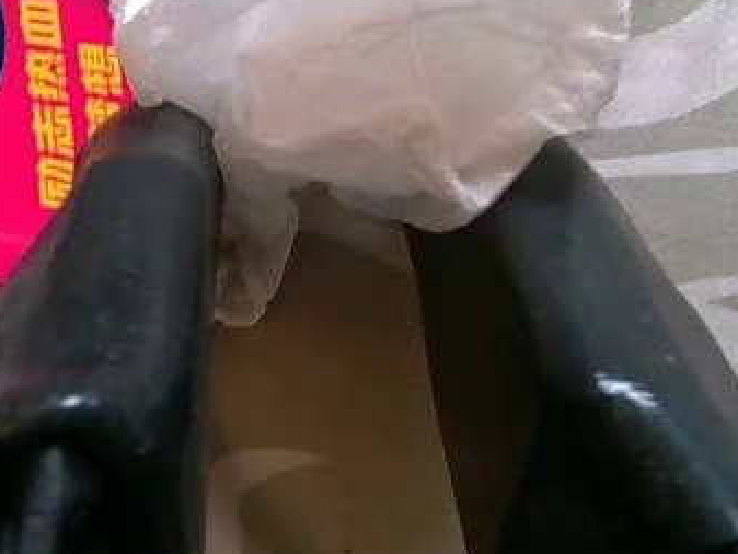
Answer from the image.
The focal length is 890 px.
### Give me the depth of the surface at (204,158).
About 91 mm from the camera.

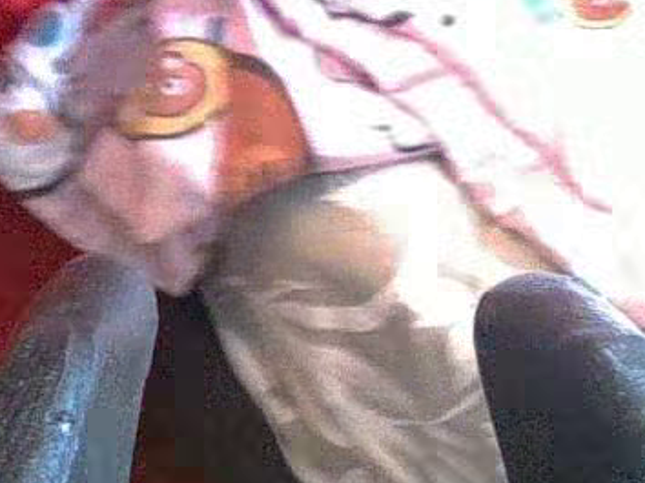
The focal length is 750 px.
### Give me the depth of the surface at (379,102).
About 456 mm from the camera.

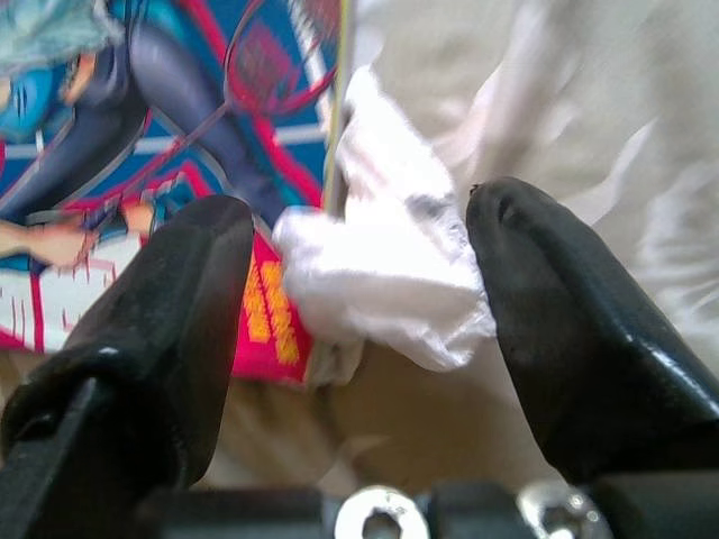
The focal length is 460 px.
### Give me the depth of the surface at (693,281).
About 112 mm from the camera.

